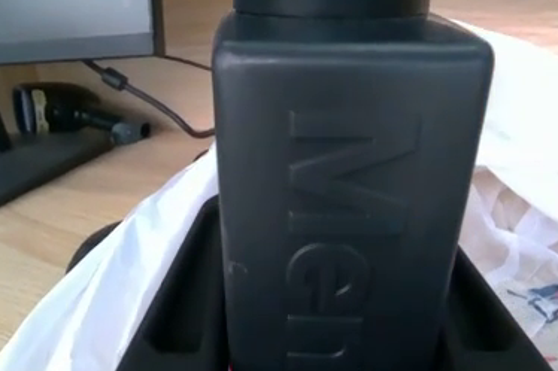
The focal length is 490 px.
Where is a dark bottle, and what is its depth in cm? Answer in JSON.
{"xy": [351, 76], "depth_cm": 5.7}
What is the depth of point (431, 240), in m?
0.068
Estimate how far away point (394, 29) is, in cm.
6.1
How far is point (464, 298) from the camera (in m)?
0.095
